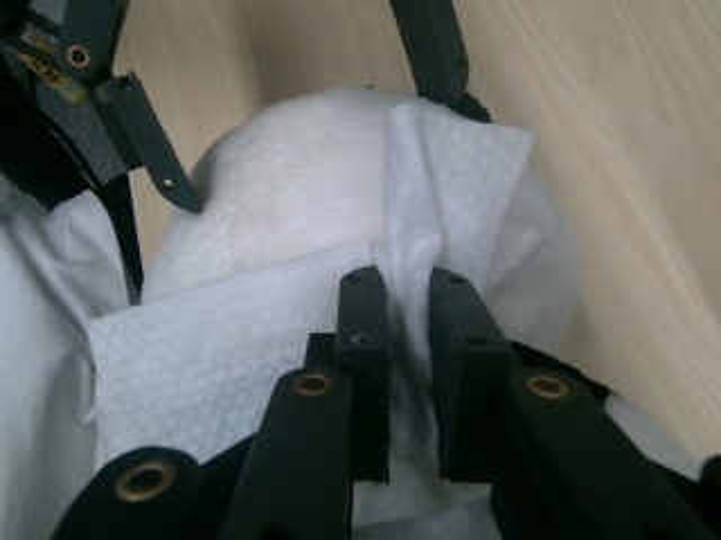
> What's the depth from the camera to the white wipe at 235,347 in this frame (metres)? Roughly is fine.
0.09 m
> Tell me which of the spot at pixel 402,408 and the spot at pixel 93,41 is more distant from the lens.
The spot at pixel 93,41
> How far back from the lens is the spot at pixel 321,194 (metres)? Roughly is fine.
0.12 m
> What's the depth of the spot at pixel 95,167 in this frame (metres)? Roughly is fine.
1.07 m
